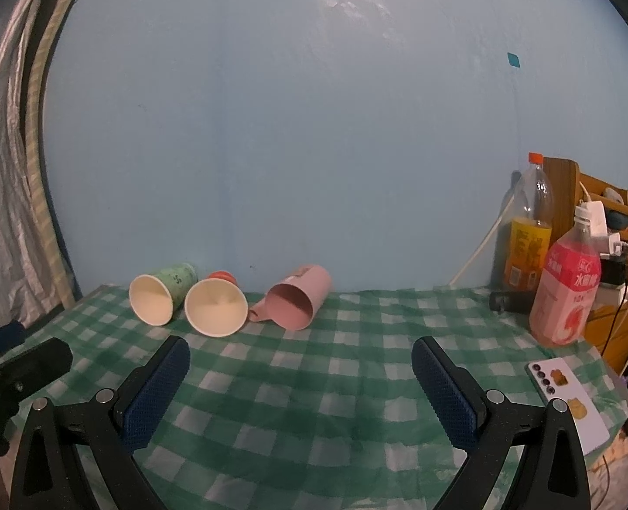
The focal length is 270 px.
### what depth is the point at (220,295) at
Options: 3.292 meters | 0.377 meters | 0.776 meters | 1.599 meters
0.377 meters

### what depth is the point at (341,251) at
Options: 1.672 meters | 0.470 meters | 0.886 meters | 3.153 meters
0.470 meters

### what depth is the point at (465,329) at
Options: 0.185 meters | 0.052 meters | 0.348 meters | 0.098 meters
0.348 meters

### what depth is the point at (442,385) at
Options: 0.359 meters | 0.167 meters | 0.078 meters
0.078 meters

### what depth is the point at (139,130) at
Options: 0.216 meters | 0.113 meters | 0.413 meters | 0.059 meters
0.413 meters

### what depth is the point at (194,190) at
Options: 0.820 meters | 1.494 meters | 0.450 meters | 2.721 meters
0.450 meters

